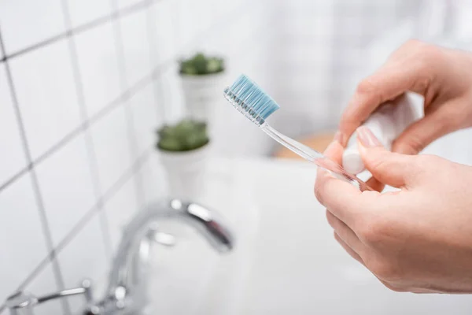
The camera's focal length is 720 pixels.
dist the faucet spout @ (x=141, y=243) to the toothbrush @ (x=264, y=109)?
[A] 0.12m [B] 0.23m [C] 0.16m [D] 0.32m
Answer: B
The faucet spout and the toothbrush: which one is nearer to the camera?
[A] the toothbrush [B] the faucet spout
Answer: A
